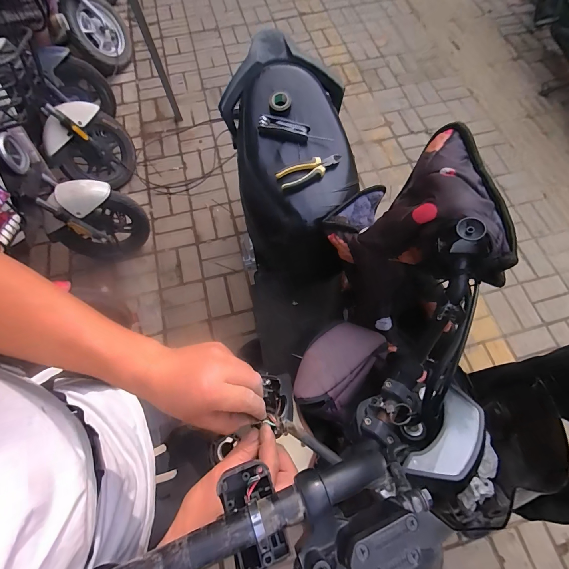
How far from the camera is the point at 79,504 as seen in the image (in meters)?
0.284

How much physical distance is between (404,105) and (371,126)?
26.4cm

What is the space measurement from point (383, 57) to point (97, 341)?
7.724 ft

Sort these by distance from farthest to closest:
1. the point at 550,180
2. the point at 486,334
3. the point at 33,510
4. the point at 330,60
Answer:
1. the point at 330,60
2. the point at 550,180
3. the point at 486,334
4. the point at 33,510

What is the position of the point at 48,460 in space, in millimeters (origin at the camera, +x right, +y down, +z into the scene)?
(-207, 154, 269)

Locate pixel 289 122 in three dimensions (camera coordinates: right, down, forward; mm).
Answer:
(11, -371, 700)

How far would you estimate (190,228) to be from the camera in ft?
5.031

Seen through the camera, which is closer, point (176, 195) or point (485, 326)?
point (485, 326)

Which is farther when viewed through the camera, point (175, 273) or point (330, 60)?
point (330, 60)

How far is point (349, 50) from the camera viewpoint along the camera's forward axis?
6.677 feet

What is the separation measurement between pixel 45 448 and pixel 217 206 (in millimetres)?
1412

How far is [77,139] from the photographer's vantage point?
136.0cm

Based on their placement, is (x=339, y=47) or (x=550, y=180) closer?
(x=550, y=180)

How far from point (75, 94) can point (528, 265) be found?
242.0 cm

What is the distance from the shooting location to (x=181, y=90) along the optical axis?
1.911 metres

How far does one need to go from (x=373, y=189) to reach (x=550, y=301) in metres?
1.186

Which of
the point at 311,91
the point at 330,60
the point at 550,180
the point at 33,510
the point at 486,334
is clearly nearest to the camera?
the point at 33,510

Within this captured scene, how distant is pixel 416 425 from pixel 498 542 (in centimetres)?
102.7

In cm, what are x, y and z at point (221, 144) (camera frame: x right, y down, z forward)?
(-35.0, -78.1, 171.3)

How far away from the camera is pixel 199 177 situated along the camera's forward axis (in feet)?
5.368

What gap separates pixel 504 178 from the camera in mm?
1631

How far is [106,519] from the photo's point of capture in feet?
1.136

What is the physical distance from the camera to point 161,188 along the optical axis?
63.19 inches
